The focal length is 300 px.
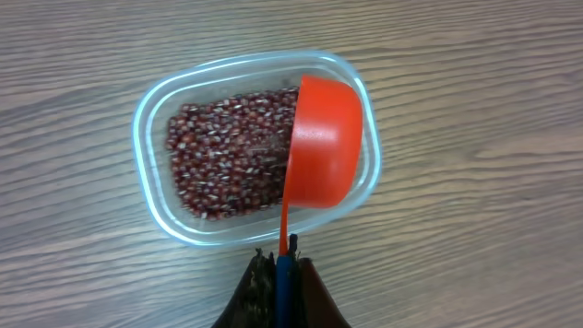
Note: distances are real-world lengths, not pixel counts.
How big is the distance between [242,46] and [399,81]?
0.510ft

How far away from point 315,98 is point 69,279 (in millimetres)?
246

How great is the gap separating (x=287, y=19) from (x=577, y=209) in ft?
1.219

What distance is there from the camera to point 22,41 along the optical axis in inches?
9.30

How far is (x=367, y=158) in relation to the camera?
0.212 meters

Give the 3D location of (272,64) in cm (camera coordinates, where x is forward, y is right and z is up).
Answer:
(20.0, -1.3, 6.7)

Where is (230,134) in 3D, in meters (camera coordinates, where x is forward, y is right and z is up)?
(0.231, -0.047, 0.022)

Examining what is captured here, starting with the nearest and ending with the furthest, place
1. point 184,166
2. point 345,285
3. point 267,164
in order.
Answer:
1. point 184,166
2. point 267,164
3. point 345,285

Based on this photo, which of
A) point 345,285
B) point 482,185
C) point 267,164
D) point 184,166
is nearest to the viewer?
point 184,166

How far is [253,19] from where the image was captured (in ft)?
0.886

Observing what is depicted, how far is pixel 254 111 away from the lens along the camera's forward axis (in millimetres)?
236

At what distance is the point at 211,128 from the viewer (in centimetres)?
22.7

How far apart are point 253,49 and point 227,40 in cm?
2.4

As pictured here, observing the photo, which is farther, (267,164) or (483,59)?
(483,59)

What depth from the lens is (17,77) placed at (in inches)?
9.23

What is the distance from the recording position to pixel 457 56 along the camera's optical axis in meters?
0.307

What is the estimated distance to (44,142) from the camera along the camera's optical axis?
23.6cm

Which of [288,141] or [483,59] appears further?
[483,59]

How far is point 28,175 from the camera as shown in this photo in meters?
0.234

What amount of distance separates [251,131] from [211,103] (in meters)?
0.037

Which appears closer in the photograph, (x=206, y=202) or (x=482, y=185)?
(x=206, y=202)

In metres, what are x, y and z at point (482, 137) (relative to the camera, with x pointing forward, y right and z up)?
(0.309, 0.199, 0.027)

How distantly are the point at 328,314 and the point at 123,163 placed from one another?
23.9 centimetres
